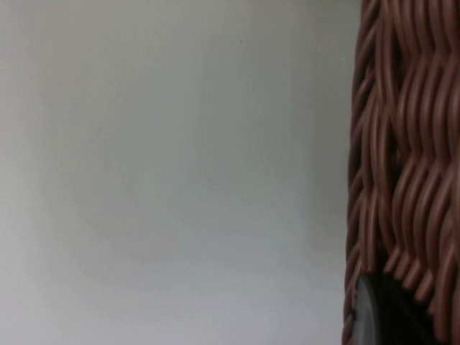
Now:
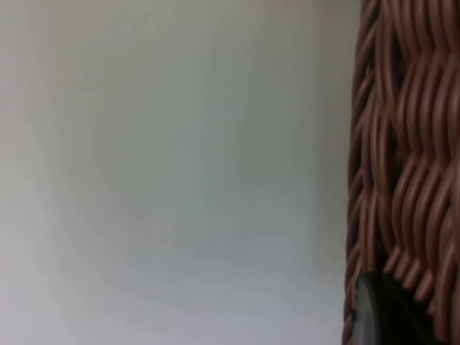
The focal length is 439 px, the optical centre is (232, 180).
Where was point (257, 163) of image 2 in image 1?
[235, 157]
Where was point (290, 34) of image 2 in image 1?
[269, 28]
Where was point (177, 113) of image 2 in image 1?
[153, 106]
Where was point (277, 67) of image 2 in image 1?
[255, 61]
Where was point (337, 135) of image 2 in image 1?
[315, 130]
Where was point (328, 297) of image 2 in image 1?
[304, 292]
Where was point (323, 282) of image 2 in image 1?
[300, 277]
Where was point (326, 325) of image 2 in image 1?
[302, 319]
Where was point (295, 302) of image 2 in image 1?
[271, 297]
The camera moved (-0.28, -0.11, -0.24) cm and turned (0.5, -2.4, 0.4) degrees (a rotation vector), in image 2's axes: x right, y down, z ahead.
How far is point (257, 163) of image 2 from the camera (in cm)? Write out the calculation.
Match in image 1: (235, 157)
Lens distortion: small
With the camera's turn undone = (235, 157) rotated by (-0.5, 2.4, -0.4) degrees = (253, 161)
Disparity in x = 253 - 257 = -4 px, too small to triangulate
Depth by eye ≈ 28.8 cm
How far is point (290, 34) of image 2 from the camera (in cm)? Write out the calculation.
Match in image 1: (269, 28)
Lens distortion: small
With the camera's turn undone = (269, 28) rotated by (-0.5, 2.4, -0.4) degrees = (286, 31)
Disparity in x = 286 - 290 = -4 px, too small to triangulate
Depth by eye ≈ 28.7 cm
